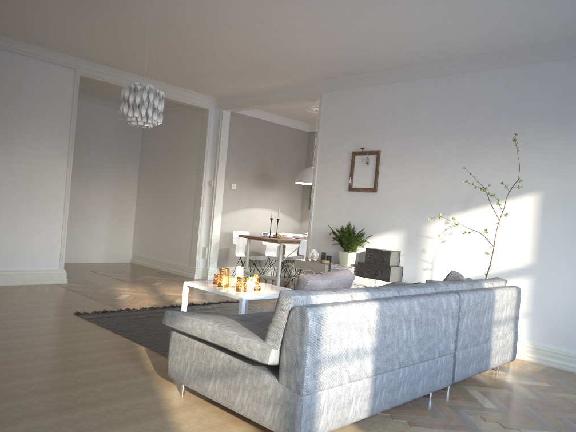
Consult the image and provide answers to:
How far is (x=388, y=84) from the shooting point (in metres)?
5.71

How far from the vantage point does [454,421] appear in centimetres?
288

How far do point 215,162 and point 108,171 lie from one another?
221cm

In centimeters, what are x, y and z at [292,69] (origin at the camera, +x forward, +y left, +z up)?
(591, -5, 170)

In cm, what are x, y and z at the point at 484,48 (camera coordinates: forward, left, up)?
(471, -181, 154)

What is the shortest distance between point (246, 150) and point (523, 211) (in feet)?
15.8

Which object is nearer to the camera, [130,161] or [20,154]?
[20,154]

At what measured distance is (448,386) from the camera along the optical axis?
11.2 ft

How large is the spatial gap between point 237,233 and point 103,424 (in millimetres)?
5546

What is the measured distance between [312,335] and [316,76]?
4461 millimetres

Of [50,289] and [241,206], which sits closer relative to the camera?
[50,289]

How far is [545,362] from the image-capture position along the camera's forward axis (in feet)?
14.3

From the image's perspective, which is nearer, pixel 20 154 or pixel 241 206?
pixel 20 154

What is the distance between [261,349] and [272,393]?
0.21m

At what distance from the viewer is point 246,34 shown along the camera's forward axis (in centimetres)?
489

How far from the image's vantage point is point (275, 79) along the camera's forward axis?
6.42 meters

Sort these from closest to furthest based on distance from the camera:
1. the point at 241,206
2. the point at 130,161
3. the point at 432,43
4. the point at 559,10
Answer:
the point at 559,10 < the point at 432,43 < the point at 241,206 < the point at 130,161

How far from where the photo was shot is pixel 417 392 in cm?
294

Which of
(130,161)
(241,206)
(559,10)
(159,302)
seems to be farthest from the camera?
(130,161)

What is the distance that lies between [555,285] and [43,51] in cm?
598

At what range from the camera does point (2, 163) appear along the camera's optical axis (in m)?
5.78

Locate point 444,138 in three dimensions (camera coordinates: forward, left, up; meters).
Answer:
(5.19, -1.60, 0.79)

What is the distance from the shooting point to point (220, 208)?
786 cm
